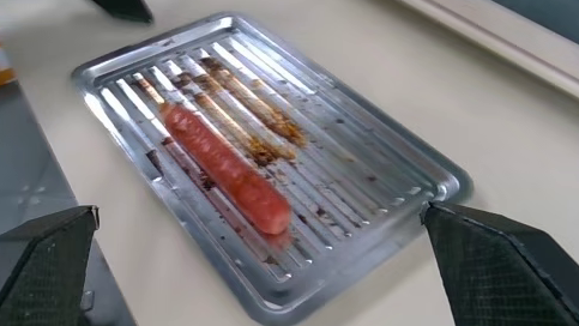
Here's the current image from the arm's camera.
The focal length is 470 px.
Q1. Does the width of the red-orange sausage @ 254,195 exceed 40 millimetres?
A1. No.

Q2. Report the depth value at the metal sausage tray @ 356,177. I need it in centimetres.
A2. Approx. 27.3 centimetres.

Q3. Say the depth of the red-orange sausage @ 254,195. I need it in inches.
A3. Approx. 9.7 inches.

